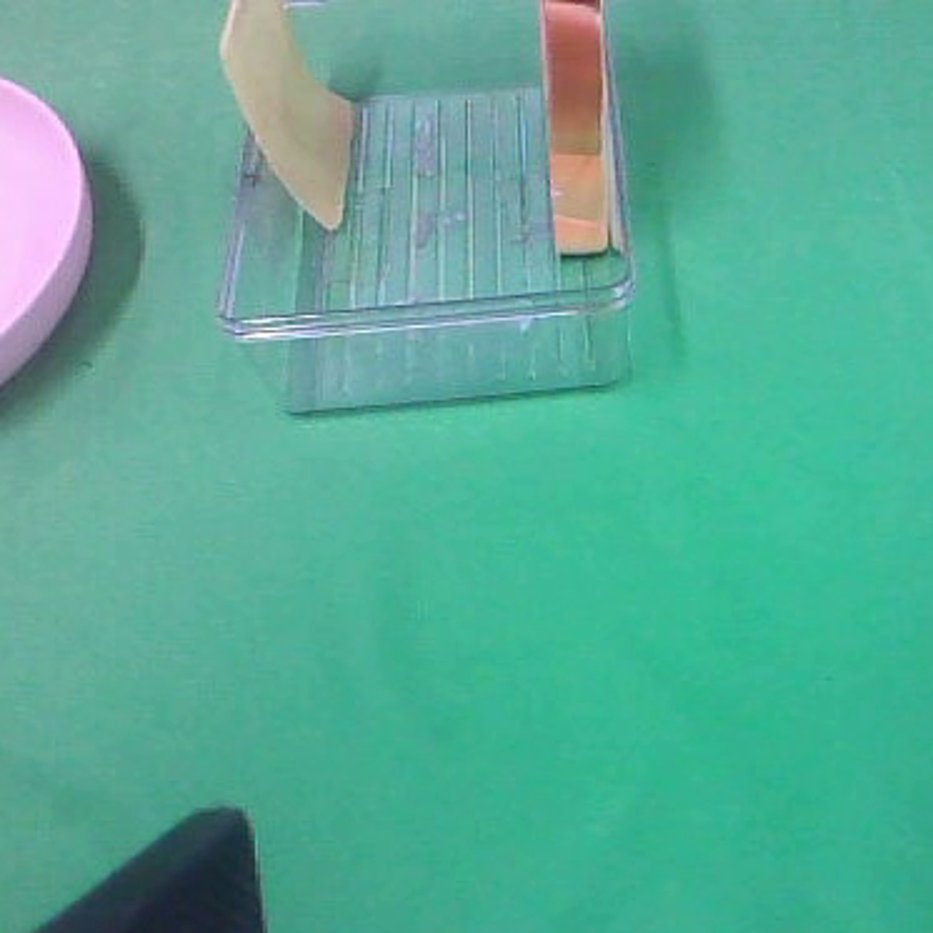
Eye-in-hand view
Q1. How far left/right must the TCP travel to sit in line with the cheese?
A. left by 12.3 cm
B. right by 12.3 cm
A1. A

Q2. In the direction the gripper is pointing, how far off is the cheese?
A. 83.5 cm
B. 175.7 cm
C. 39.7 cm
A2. C

